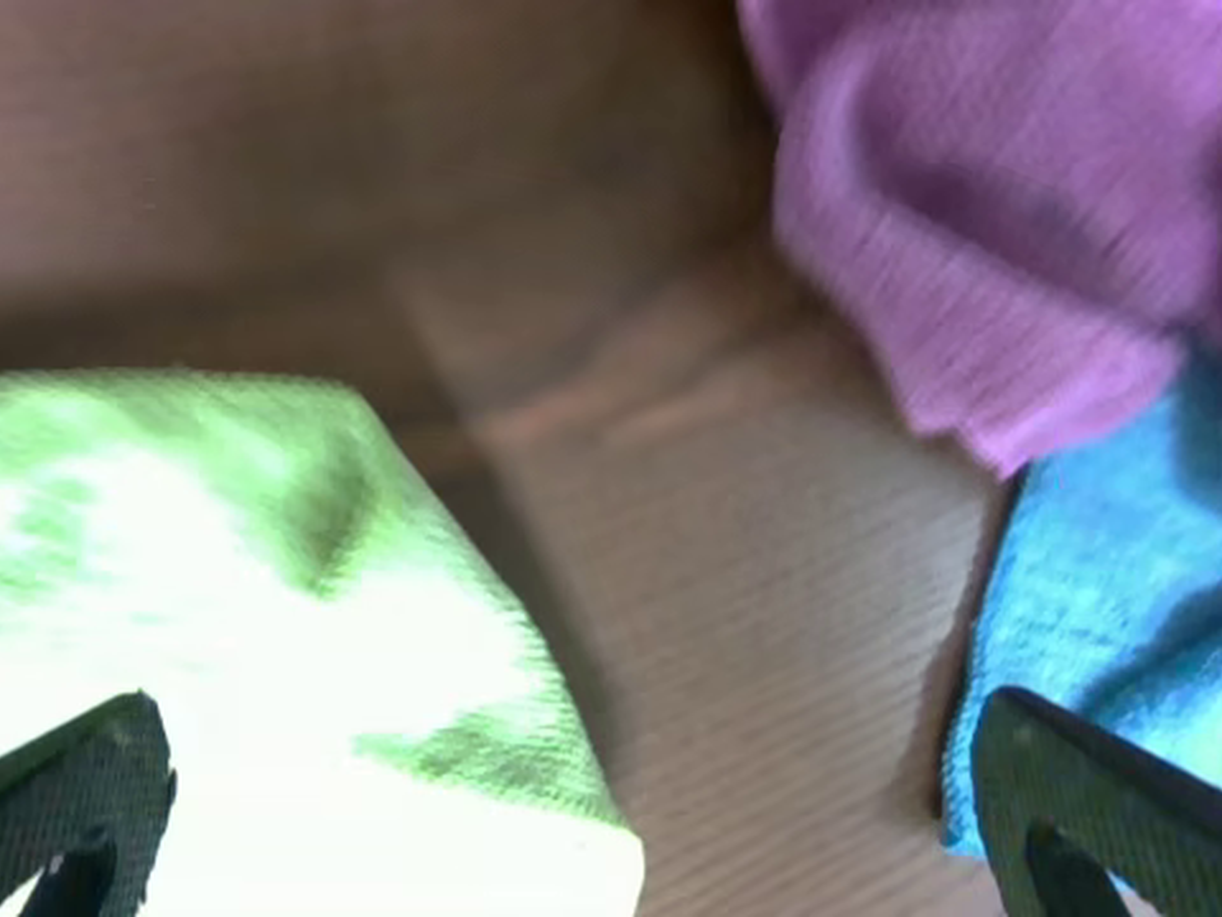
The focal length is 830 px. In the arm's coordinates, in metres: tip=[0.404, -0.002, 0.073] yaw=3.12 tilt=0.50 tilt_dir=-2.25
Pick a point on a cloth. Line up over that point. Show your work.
Cloth: at (47, 543)
Going straight down, the gripper lands at: (467, 650)
Offset right in the picture ≈ -0.066 m
Offset up in the picture ≈ 0.019 m
Picture right, in the arm's axes = (cos(yaw), sin(yaw)) = (cos(3.12), sin(3.12)) = (-1.000, 0.022)
Picture up, in the arm's axes = (-sin(yaw), cos(yaw)) = (-0.022, -1.000)
Move = offset right · picture right + offset up · picture up = -0.066 · (-1.000, 0.022) + 0.019 · (-0.022, -1.000) = (0.066, -0.020) m
New position = tip + move = (0.404, -0.002) + (0.066, -0.020) = (0.470, -0.022) m
Distance to move = √(0.066² + (-0.020)²) = 0.069 m
Lined up to begin with (within 0.02 m)? 0.069 ≥ 0.02, so no
